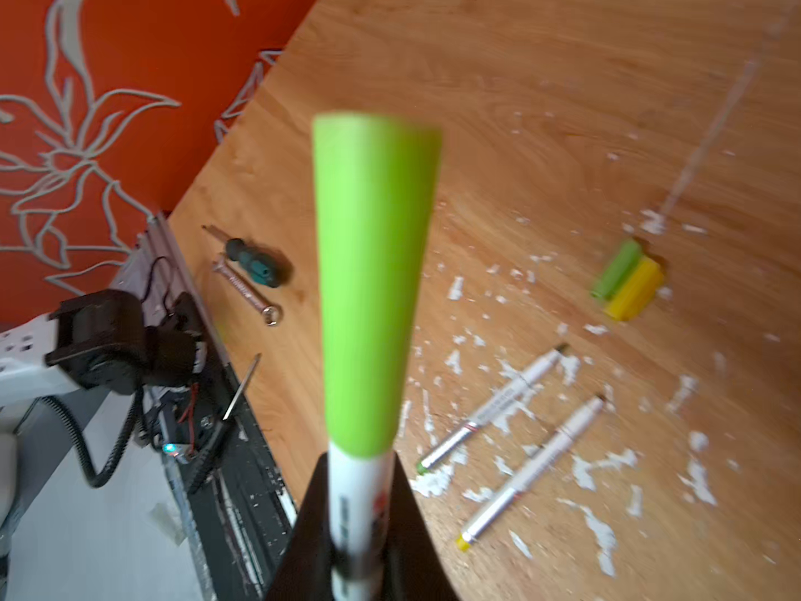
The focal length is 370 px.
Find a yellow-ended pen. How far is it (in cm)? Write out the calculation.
Position in the image: (530, 473)
Edge pixels: (459, 545), (603, 398)
Span in the image = √((603 − 459)² + (545 − 398)²) = 206 px
Real span ≈ 13.1 cm
Distance = focal length × real span / span in the image = 370 × 13.1 / 206 = 23.5 cm
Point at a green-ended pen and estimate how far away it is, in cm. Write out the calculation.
Position in the image: (492, 407)
Edge pixels: (419, 469), (566, 346)
Span in the image = √((566 − 419)² + (469 − 346)²) = 192 px
Real span ≈ 13.4 cm
Distance = focal length × real span / span in the image = 370 × 13.4 / 192 = 25.8 cm
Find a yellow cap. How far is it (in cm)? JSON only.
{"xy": [636, 294], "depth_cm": 23.8}
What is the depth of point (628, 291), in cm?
24.1
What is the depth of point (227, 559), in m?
0.355
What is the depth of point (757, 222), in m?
0.224
